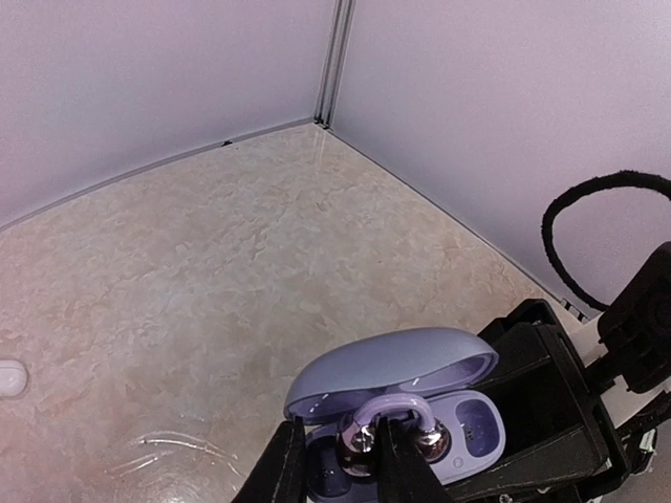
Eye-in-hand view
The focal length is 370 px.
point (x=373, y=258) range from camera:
504 millimetres
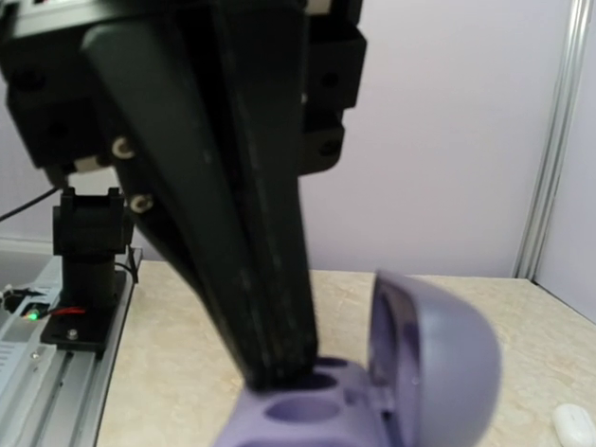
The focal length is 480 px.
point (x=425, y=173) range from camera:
839 millimetres
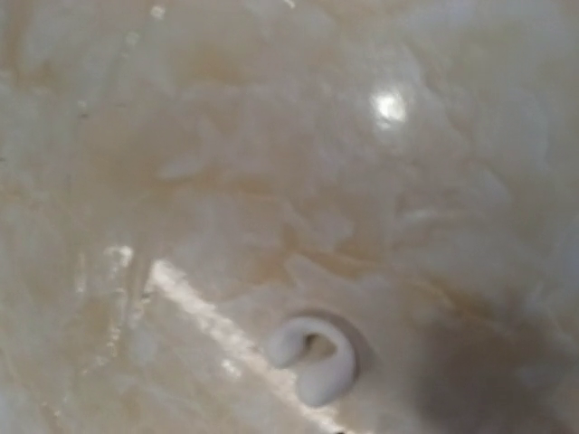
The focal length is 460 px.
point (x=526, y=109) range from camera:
121 millimetres
